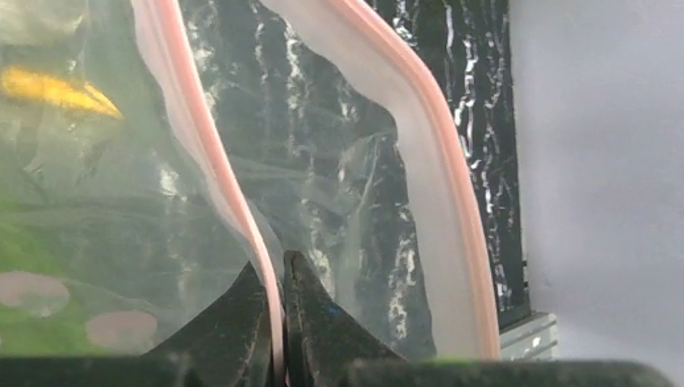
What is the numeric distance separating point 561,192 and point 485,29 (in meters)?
0.250

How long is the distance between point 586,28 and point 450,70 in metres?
0.228

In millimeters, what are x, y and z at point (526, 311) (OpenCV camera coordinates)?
(247, 159, 798)

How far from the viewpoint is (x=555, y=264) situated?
0.829 meters

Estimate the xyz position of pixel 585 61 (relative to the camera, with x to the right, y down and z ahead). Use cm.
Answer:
(31.8, -17.4, 77.8)

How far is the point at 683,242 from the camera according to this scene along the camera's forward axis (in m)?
0.721

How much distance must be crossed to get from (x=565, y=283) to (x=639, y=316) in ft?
0.321

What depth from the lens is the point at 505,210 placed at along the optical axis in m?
0.758

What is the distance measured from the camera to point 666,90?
28.36 inches

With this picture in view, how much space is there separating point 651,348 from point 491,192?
0.930ft

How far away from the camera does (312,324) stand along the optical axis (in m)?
0.094

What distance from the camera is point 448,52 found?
67.6 cm

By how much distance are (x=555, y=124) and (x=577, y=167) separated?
6.5 centimetres

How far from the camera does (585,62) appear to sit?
778mm

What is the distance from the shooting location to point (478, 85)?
72.0cm

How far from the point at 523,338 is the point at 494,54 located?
0.377 metres

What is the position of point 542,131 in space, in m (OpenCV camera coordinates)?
(0.271, -0.085, 0.808)

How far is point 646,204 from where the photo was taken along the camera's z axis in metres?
0.745
